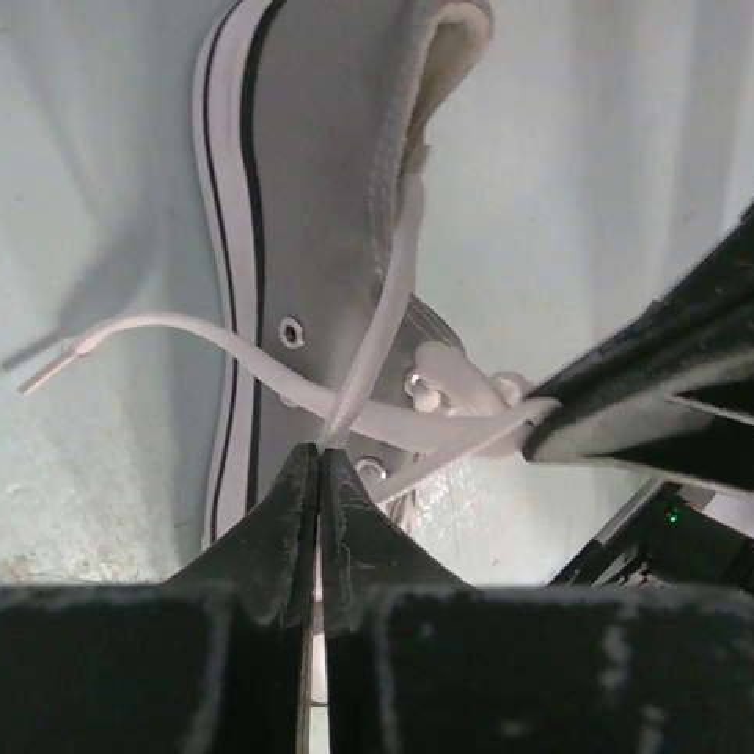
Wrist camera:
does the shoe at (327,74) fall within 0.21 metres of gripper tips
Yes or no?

Yes.

